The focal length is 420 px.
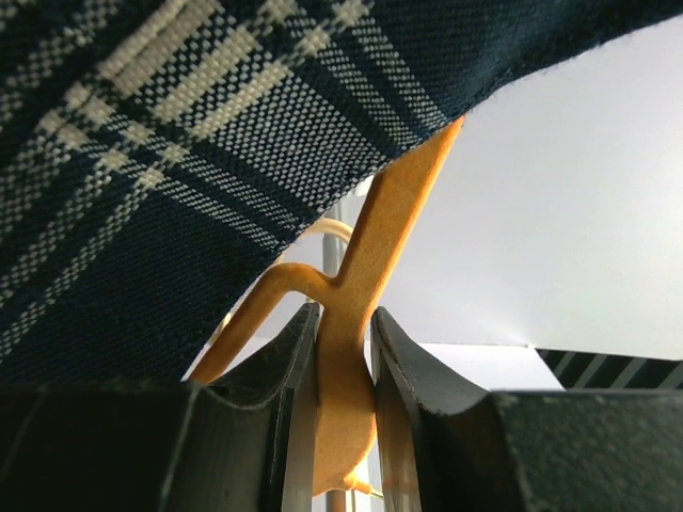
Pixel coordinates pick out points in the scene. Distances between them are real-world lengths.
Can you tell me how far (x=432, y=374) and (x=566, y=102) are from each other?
0.408 metres

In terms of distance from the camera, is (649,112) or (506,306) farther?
(506,306)

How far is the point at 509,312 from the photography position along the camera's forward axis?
0.595m

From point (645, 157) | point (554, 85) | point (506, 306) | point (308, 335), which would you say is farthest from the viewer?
point (506, 306)

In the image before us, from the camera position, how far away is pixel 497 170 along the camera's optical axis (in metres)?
0.446

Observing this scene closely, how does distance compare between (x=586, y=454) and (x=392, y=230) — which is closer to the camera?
(x=586, y=454)

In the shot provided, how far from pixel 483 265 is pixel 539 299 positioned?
4.46 inches

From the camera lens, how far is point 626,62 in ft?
1.225

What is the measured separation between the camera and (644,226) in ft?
1.619

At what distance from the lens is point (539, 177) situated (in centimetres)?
45.5

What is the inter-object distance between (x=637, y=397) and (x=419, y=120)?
64mm

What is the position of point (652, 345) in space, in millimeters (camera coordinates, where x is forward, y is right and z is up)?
(669, 488, -133)

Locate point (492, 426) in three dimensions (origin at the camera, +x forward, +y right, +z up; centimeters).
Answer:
(3.4, 1.1, -1.3)

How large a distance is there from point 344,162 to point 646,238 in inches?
21.90

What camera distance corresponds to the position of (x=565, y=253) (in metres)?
0.523

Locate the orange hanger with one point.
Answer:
(363, 277)

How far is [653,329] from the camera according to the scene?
638 millimetres

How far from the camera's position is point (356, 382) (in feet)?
0.374
